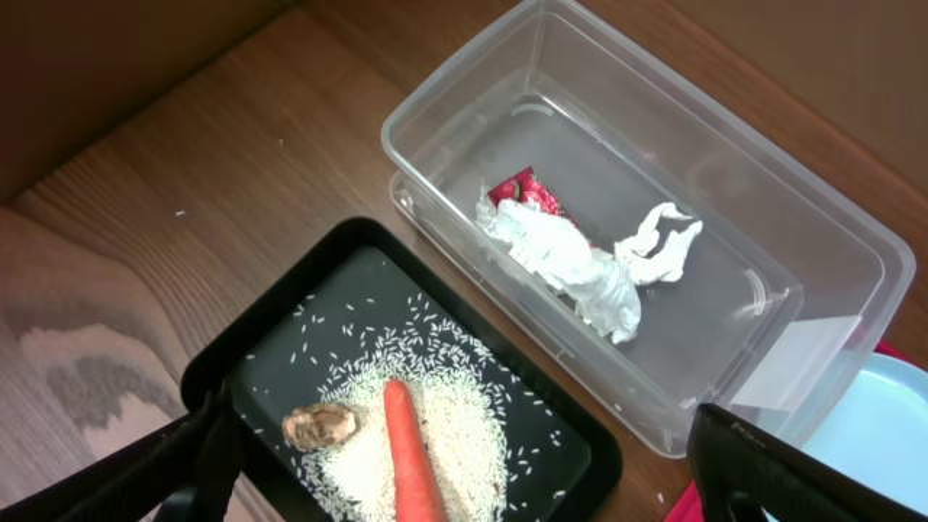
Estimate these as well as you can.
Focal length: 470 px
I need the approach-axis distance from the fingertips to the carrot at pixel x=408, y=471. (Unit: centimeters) 15.5
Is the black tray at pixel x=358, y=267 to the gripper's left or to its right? left
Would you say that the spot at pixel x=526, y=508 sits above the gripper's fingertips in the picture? no
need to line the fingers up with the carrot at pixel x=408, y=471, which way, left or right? left
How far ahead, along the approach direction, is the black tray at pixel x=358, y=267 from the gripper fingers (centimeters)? 27.8
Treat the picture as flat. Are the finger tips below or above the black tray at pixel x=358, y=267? below
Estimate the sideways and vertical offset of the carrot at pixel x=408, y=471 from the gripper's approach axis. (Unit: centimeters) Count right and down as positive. [-3.9, 19.9]
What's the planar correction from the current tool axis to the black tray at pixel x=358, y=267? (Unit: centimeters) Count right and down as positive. [-8.8, 10.4]
